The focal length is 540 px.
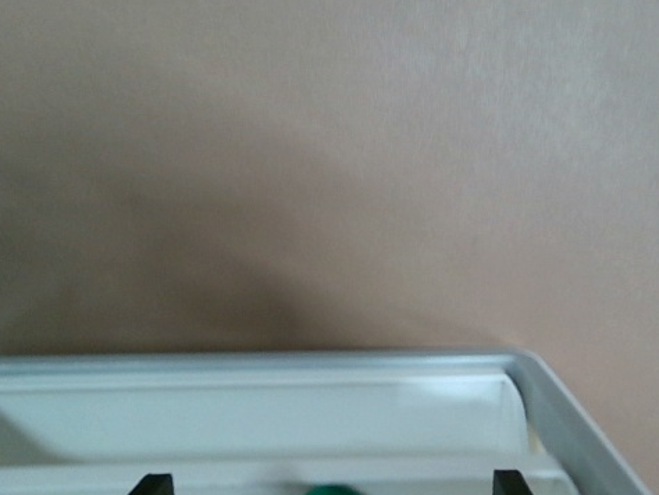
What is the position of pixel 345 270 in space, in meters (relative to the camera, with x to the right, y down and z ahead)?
(0.008, 0.011, 0.255)

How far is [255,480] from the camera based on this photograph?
0.596 feet

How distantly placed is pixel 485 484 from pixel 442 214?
0.118m

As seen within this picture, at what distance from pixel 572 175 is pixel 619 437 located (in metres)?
0.145

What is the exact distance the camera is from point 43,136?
245 millimetres

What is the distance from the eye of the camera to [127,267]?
0.260 metres

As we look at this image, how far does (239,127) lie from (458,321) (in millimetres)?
136

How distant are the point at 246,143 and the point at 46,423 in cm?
16.2

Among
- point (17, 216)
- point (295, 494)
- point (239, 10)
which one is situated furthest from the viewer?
point (17, 216)

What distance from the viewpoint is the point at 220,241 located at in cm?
25.4

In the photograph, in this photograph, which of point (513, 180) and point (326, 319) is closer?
point (513, 180)

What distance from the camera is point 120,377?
0.255 meters

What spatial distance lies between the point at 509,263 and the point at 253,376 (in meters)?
0.131

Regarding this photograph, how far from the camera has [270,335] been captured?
0.871 feet

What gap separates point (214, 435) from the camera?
10.01 inches

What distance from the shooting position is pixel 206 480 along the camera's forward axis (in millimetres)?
182

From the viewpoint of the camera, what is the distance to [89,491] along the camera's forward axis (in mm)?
183

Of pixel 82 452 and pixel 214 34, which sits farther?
pixel 82 452

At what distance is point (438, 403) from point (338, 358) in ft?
0.169

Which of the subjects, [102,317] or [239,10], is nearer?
[239,10]

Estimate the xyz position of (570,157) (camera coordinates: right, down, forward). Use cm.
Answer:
(10.8, -4.0, 23.6)

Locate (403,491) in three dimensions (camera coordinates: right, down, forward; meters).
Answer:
(0.026, 0.084, 0.179)

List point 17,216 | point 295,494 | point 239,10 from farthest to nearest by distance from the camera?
point 17,216
point 239,10
point 295,494
